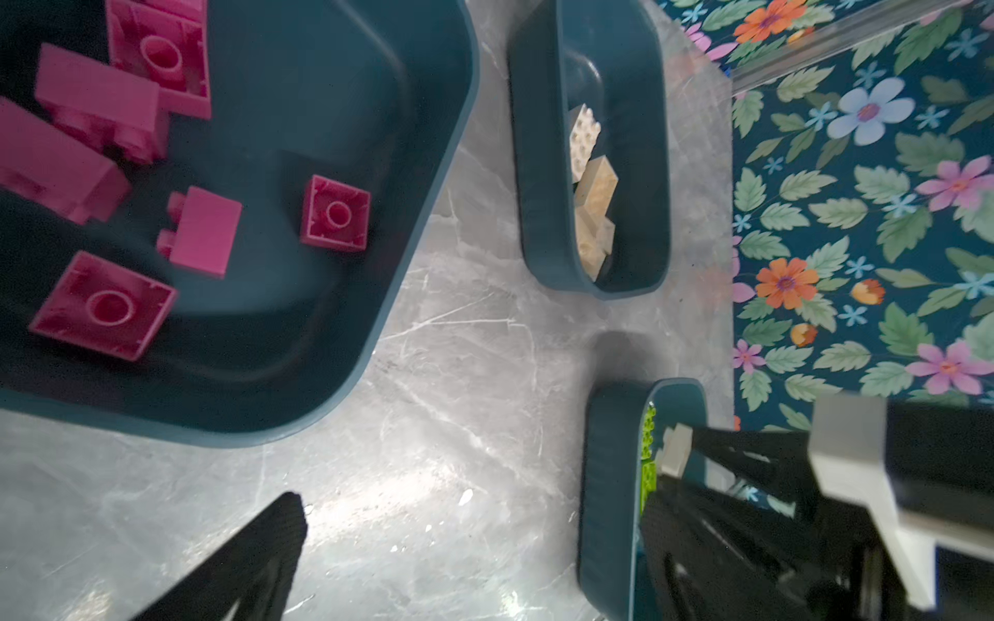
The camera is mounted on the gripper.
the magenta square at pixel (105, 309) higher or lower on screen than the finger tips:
higher
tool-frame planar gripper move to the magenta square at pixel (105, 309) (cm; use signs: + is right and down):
-15, -3
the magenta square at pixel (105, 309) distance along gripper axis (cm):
7
